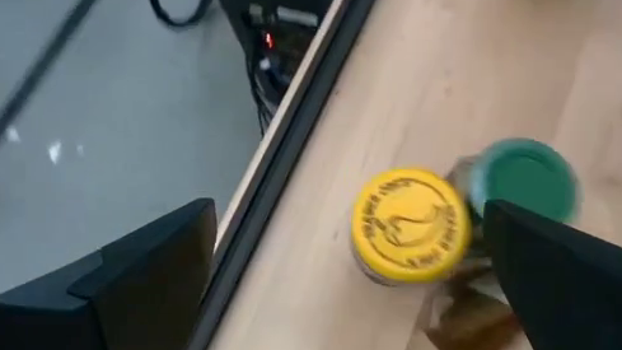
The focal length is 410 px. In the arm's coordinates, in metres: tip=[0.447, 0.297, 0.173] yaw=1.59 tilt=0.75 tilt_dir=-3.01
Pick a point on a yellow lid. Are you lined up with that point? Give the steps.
Yellow lid: at (410, 214)
Spot straight below the gripper: (355, 256)
Offset right in the image: about 0.022 m
Offset up in the image: about 0.017 m
Image right, in the arm's axes = (cos(yaw), sin(yaw)) = (cos(1.59), sin(1.59)) = (-0.019, 1.000)
Image up, in the arm's axes = (-sin(yaw), cos(yaw)) = (-1.000, -0.019)
Move = offset right * image right + offset up * image up = 0.022 * (-0.019, 1.000) + 0.017 * (-1.000, -0.019) = (-0.017, 0.022) m
New position = tip + move = (0.447, 0.297) + (-0.017, 0.022) = (0.430, 0.319) m
Length of the move = sqrt((-0.017)^2 + 0.022^2) = 0.028 m
Lined up (within 0.02 m)? 0.028 >= 0.02, so no
